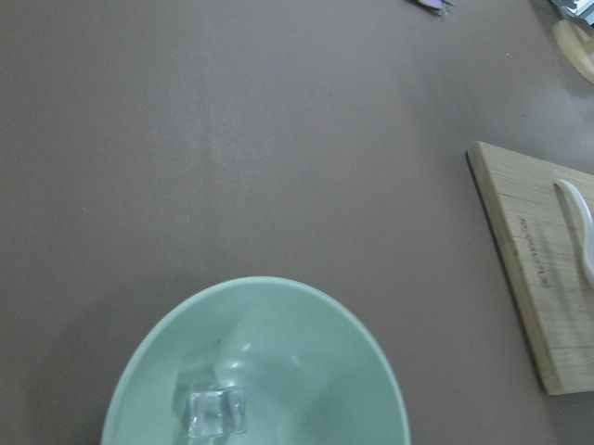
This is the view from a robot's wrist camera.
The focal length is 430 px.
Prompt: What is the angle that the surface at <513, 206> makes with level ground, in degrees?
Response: 0

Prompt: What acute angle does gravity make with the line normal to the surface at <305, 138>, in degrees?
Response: 0

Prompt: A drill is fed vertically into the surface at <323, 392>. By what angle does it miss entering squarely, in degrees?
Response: 58

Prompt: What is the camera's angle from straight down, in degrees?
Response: 40

